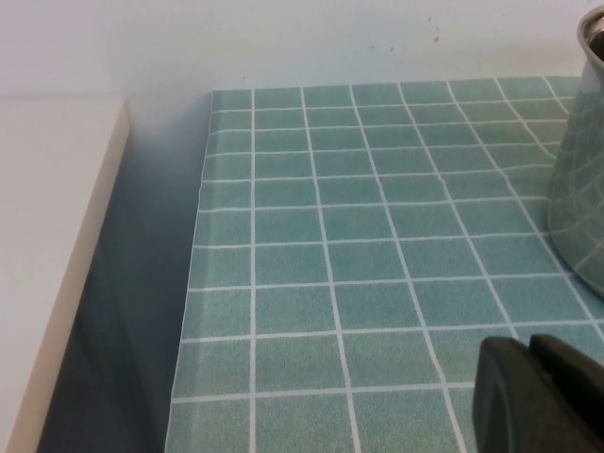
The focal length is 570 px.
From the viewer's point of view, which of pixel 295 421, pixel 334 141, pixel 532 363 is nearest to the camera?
pixel 532 363

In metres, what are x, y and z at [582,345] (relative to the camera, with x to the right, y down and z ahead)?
(0.159, 0.063, 0.321)

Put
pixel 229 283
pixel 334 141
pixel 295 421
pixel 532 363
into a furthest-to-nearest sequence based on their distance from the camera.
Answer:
pixel 334 141
pixel 229 283
pixel 295 421
pixel 532 363

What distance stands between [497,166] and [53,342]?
35.5 cm

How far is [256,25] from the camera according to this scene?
1.784 feet

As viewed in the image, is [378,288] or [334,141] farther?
[334,141]

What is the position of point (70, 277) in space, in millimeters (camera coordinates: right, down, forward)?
(-158, 30, 399)

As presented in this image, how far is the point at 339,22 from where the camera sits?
1.789 ft

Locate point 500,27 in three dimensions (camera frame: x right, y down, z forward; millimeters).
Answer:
(196, -200, 557)

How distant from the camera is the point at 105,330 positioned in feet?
2.286

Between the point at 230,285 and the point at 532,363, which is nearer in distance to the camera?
the point at 532,363

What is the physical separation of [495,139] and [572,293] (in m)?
0.191

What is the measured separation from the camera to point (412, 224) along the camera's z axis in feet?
1.344

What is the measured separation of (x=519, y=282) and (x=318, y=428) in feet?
0.535

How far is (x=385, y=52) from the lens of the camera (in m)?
0.566

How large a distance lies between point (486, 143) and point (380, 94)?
128 millimetres

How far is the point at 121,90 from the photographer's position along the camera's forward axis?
57.8cm

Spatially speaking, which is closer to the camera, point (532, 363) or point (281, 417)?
point (532, 363)

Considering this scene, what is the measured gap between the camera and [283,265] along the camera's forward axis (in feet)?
1.247

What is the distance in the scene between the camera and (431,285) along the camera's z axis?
361 millimetres

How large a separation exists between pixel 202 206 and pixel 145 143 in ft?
0.697

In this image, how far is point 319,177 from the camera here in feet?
1.511

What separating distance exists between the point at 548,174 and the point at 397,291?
0.613 feet
